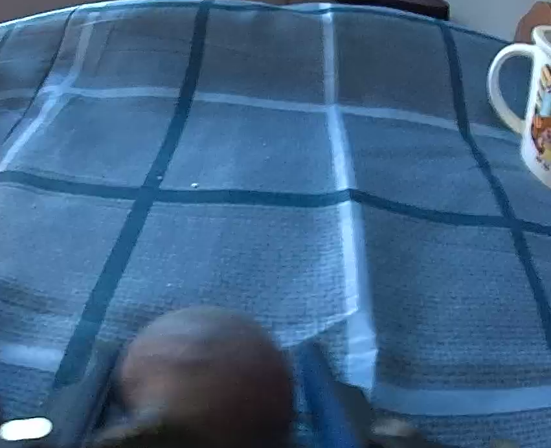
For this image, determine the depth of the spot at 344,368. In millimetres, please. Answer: 129 millimetres
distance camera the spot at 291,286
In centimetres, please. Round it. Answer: 16 centimetres
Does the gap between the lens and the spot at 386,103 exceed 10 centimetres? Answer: yes
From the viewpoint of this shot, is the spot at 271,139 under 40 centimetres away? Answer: yes
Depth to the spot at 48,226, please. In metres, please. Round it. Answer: 0.18 metres
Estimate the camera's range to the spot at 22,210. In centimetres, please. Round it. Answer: 18 centimetres
